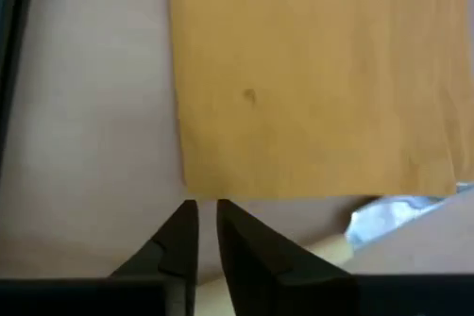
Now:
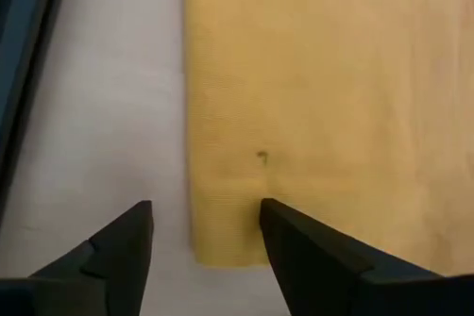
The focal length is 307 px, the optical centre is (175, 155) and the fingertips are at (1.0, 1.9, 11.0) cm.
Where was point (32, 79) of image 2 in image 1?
[15, 41]
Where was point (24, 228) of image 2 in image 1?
[24, 172]
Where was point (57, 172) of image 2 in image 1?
[49, 119]
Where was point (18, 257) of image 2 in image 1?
[21, 198]
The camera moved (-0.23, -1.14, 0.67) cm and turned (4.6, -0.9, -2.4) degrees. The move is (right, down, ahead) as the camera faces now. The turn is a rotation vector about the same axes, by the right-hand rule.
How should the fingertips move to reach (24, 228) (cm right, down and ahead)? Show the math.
In image 1: (24, 172)
Lens distortion: small
With the camera's turn undone = (24, 172) rotated by (-4.6, 0.9, 2.4) degrees = (28, 190)
Shift in y = 190 − 228 = -38 px
Pixels from centre = 190 − 155 = 35 px
Depth = (focal length × move down − pixels from centre × move ahead) / shift = (307 × (-1.14) − 35 × 0.67) / (-38) = (-349.98 − 23.45) / (-38) = -373.43 / (-38) = 9.8 cm
Right of the camera = (x − centre x) × depth / focal length = (24 − 175) × 9.8 / 307 = -4.8 cm
Down from the camera = (y − centre y) × depth / focal length = (228 − 155) × 9.8 / 307 = 2.3 cm
From the fingertips = (right, down, depth) − fingertips = (-4.8, 2.3, 9.8) − (1.0, 1.9, 11.0) = (-5.8, 0.4, -1.2) cm
Would closing now pinch that exact spot? no
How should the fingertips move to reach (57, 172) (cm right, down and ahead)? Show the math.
In image 1: (49, 119)
Lens distortion: small
With the camera's turn undone = (49, 119) rotated by (-4.6, 0.9, 2.4) degrees = (57, 139)
Shift in y = 139 − 172 = -33 px
Pixels from centre = 139 − 155 = -16 px
Depth = (focal length × move down − pixels from centre × move ahead) / shift = (307 × (-1.14) − (-16) × 0.67) / (-33) = (-349.98 − (-10.72)) / (-33) = -339.26 / (-33) = 10.3 cm
Right of the camera = (x − centre x) × depth / focal length = (57 − 175) × 10.3 / 307 = -4.0 cm
Down from the camera = (y − centre y) × depth / focal length = (172 − 155) × 10.3 / 307 = 0.6 cm
From the fingertips = (right, down, depth) − fingertips = (-4.0, 0.6, 10.3) − (1.0, 1.9, 11.0) = (-5.0, -1.3, -0.7) cm
Would closing now pinch that exact spot? maybe
